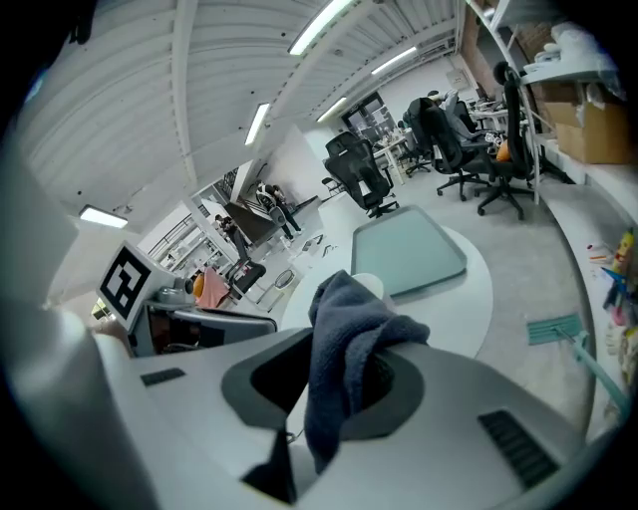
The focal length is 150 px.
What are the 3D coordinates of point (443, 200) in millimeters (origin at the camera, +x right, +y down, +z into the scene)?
(1390, -603, 1431)

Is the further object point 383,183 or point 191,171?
point 191,171

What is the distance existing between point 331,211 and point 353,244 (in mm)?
194

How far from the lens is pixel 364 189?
152.7cm

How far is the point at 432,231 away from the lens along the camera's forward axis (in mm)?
322

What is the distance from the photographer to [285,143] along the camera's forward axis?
4.037 metres

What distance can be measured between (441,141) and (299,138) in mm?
4069

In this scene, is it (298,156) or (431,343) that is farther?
(298,156)

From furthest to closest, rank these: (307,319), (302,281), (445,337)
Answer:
(302,281)
(307,319)
(445,337)

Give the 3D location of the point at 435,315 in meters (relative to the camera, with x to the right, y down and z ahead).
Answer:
(0.172, 0.097, 0.191)

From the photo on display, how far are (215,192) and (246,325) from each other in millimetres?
6248

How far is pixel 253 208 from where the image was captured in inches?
199.69

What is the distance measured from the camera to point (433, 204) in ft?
4.933

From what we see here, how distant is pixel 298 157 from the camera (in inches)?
166.36

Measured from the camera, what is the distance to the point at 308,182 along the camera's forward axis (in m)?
4.662

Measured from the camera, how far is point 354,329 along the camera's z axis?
0.078 metres

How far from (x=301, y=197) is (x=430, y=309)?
539.1 centimetres

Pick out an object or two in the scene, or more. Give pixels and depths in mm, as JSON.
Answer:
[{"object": "dark blue cloth", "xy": [350, 335], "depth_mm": 78}]
